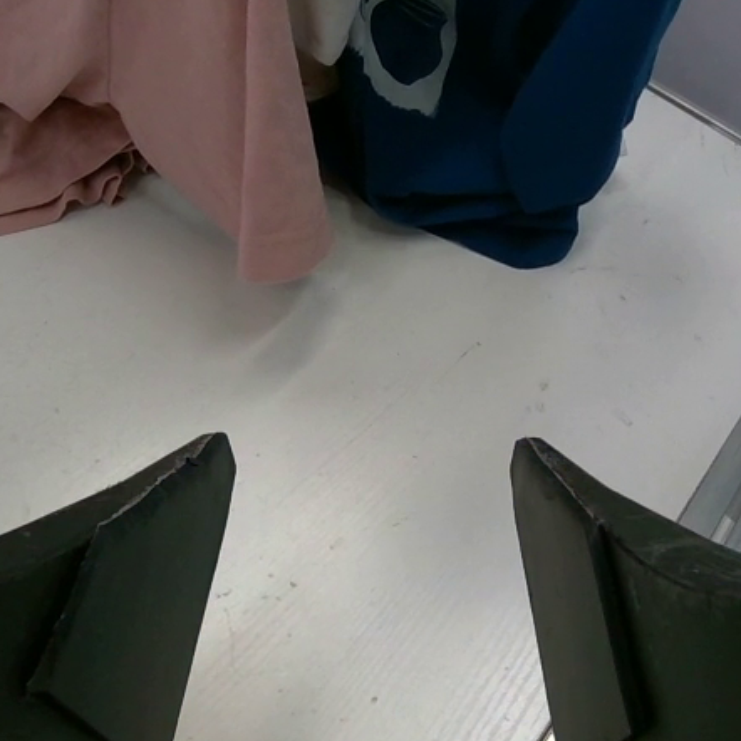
How far to go forward till I'm level with the dusty-pink garment @ (34, 72)? Roughly is fine. Answer in a sentence. The gripper's remaining advance to be level with the dusty-pink garment @ (34, 72) is 25 cm.
Where does the dusty-pink garment @ (34, 72) sit laterally compared with the fingertips? Roughly is fine. Answer in a sentence. The arm's lateral step to align the jaws with the dusty-pink garment @ (34, 72) is 18 cm to the left.
